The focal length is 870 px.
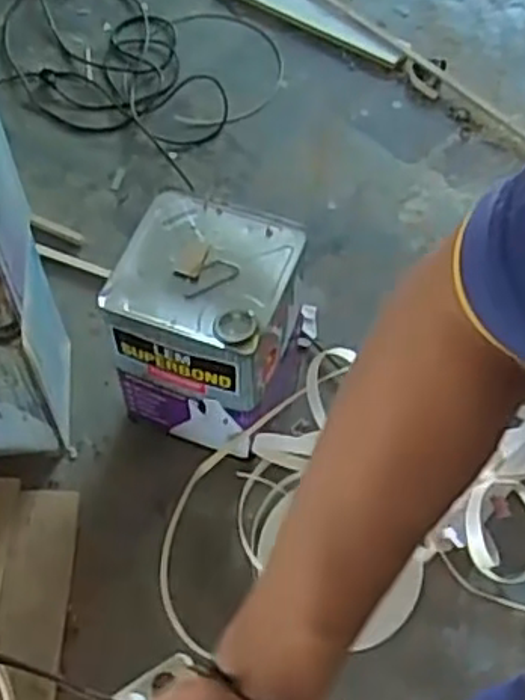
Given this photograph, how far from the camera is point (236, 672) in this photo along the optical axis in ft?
1.376

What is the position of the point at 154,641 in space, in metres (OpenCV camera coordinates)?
(-0.162, 0.436, 1.303)

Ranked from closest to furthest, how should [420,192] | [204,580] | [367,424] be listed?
[367,424], [204,580], [420,192]

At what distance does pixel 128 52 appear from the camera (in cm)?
193.9

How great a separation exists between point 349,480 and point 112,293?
0.826 metres

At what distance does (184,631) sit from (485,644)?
445mm

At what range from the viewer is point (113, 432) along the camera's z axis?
1.474 m

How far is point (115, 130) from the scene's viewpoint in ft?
5.920

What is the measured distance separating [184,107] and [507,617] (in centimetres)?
118.4

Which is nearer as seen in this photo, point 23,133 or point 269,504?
point 269,504

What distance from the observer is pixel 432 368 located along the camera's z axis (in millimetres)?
397

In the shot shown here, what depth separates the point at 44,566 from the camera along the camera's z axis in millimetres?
1325

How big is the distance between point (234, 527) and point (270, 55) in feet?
3.643

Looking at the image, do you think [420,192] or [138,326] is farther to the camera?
[420,192]

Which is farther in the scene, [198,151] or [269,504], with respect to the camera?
[198,151]

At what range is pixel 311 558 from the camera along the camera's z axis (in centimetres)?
41.7

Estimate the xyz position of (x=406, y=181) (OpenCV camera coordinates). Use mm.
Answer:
(289, -339, 1758)

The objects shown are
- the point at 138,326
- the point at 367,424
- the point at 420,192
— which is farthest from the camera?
the point at 420,192

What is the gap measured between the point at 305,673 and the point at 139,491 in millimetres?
1047

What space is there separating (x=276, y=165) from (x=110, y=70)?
446 mm

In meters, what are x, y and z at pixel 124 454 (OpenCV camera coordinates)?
(-0.232, 0.176, 1.458)

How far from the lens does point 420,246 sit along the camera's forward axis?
1.605 meters

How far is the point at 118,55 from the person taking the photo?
1.934 meters
